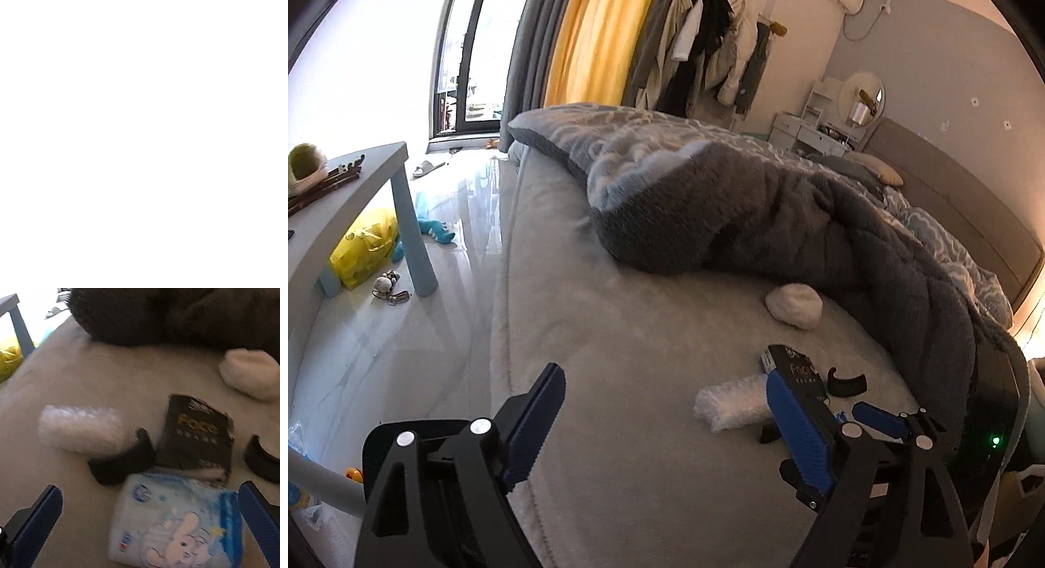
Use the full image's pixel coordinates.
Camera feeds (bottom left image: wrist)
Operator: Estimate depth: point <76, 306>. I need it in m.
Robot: The camera sees point <76, 306> at a depth of 0.233 m.
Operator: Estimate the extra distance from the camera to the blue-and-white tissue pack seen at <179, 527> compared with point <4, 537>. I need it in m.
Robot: The distance from the camera to the blue-and-white tissue pack seen at <179, 527> exceeds that to point <4, 537> by 0.051 m.
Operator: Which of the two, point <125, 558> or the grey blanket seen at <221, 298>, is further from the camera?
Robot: Of point <125, 558> and the grey blanket seen at <221, 298>, the camera is farther from the grey blanket seen at <221, 298>.
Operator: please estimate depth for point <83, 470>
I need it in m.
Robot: Along the camera's viewing axis, point <83, 470> is 0.153 m out.
